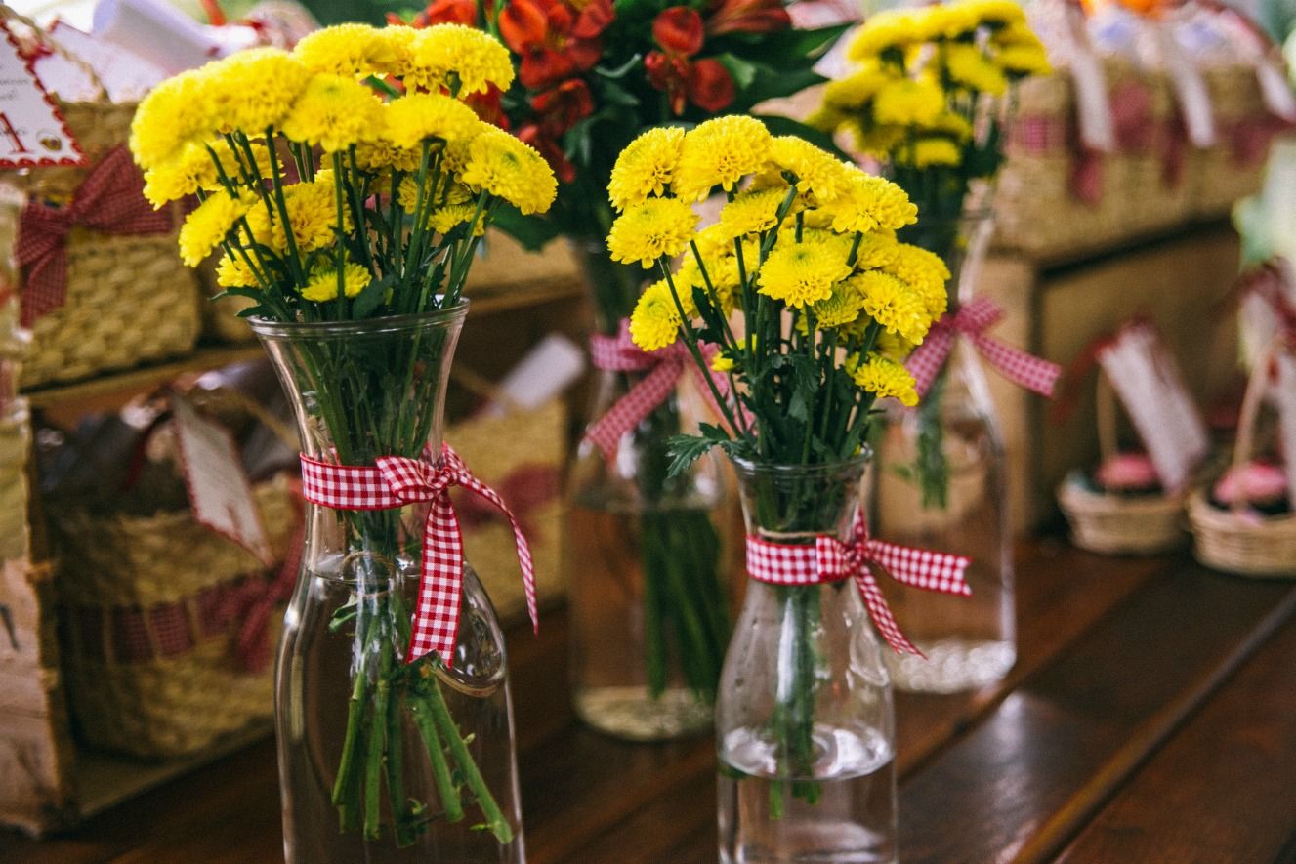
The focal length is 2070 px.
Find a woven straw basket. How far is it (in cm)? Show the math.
Location: (109, 274)
Endpoints: (47, 36), (117, 368)
Span in the image = √((117 − 47)² + (368 − 36)²) = 339 px
True span ≈ 16.6 cm
Depth = focal length × true span ÷ span in the image = 2070 × 16.6 ÷ 339 = 101.4 cm
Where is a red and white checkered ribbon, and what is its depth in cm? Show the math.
Location: (435, 535)
Endpoints: (310, 458), (535, 629)
Span in the image = √((535 − 310)² + (629 − 458)²) = 283 px
True span ≈ 11.6 cm
Depth = focal length × true span ÷ span in the image = 2070 × 11.6 ÷ 283 = 84.8 cm
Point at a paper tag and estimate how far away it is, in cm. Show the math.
Location: (218, 480)
Endpoints: (175, 395), (268, 566)
Span in the image = √((268 − 175)² + (566 − 395)²) = 195 px
True span ≈ 9.9 cm
Depth = focal length × true span ÷ span in the image = 2070 × 9.9 ÷ 195 = 105.1 cm
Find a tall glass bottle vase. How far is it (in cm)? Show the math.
Location: (645, 559)
Endpoints: (602, 249), (656, 738)
Span in the image = √((656 − 602)² + (738 − 249)²) = 492 px
True span ≈ 25.9 cm
Depth = focal length × true span ÷ span in the image = 2070 × 25.9 ÷ 492 = 109.0 cm
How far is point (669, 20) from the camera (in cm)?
96.9
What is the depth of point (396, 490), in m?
0.841
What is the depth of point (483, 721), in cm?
88.3
